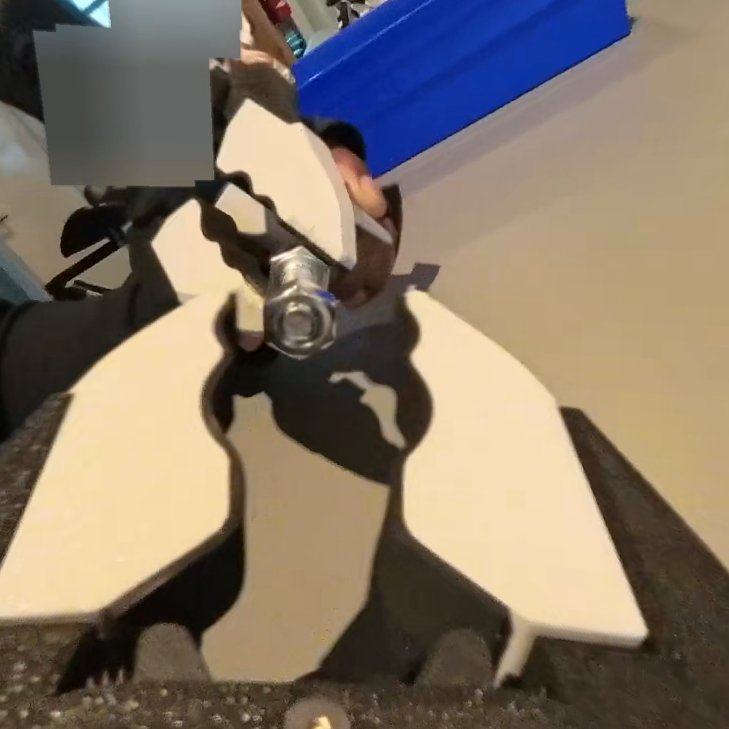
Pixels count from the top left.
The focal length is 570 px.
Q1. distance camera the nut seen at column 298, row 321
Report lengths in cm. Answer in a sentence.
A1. The nut seen at column 298, row 321 sits 12.9 cm from the camera.

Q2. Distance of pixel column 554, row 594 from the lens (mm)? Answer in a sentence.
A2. Looking through the camera, pixel column 554, row 594 is about 67 mm away.

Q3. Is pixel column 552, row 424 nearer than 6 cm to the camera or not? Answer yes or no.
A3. no

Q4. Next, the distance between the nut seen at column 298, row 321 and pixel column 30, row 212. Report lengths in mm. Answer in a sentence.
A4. Measured in 3D, the distance from the nut seen at column 298, row 321 to pixel column 30, row 212 is 3101 mm.

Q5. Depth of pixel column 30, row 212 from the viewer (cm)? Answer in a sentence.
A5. From the viewpoint of this photo, pixel column 30, row 212 is 264.9 cm away.

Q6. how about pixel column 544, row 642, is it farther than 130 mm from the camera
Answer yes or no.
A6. no

